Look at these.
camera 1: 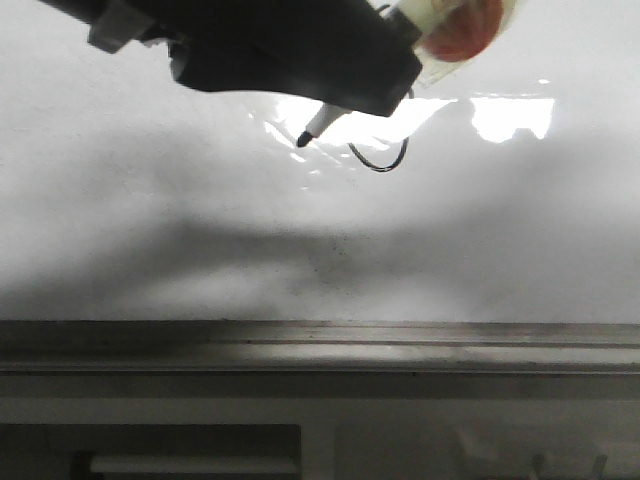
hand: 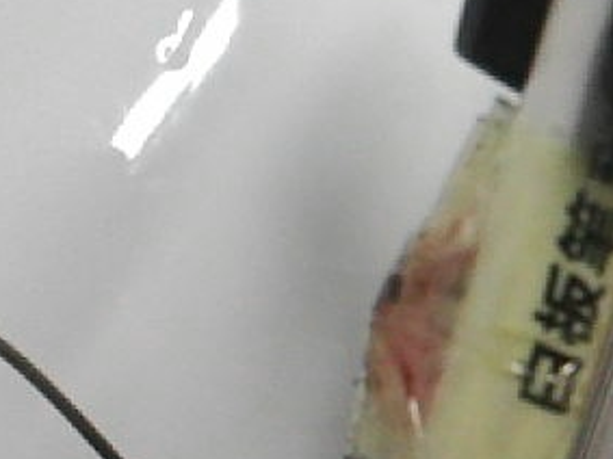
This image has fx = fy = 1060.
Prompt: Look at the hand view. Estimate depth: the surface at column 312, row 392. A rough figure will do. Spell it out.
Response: Twenty-one centimetres

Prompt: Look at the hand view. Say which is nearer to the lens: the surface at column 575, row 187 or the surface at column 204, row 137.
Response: The surface at column 575, row 187

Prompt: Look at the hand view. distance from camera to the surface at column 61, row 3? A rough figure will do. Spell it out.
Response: Twenty-one centimetres

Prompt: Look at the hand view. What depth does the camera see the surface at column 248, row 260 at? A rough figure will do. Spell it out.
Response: Twenty-one centimetres

